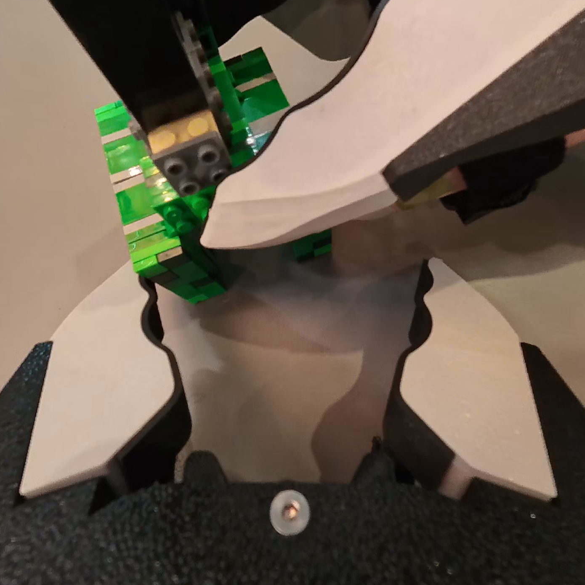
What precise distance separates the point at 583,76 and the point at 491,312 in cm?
6.2

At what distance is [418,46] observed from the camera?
0.06 metres

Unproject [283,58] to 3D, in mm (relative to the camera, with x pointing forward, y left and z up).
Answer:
(175, 5, 126)

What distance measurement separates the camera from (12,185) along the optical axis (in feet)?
0.57

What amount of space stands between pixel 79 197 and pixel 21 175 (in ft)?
0.13

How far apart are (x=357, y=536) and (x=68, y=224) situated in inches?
7.07

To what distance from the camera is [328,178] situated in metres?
0.07

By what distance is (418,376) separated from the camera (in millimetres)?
77

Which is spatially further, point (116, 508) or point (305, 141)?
point (305, 141)

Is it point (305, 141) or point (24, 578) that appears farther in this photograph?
point (305, 141)

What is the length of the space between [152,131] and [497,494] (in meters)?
0.10

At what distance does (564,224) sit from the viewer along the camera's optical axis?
140 mm

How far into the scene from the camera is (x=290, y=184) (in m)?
0.07

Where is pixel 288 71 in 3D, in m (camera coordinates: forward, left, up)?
(0.173, 0.002, 0.118)

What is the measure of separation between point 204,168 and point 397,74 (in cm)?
4.6

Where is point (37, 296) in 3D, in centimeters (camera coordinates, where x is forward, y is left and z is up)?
(15.6, 12.0, -0.1)

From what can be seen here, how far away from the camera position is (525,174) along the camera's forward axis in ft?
0.27

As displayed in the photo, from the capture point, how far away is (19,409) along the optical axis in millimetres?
68

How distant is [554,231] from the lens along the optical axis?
5.52 inches
